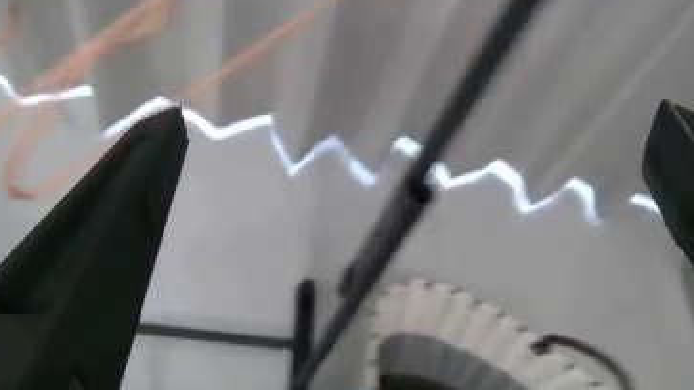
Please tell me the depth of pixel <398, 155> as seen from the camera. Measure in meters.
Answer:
about 1.436 m
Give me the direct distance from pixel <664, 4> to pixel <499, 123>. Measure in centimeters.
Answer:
about 41.6 cm
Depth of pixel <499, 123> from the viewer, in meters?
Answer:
about 1.335 m
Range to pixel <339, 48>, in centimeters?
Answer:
about 114.9 cm
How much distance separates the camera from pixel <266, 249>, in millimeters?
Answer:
about 1330 mm
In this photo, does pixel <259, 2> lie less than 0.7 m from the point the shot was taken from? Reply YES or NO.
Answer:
NO
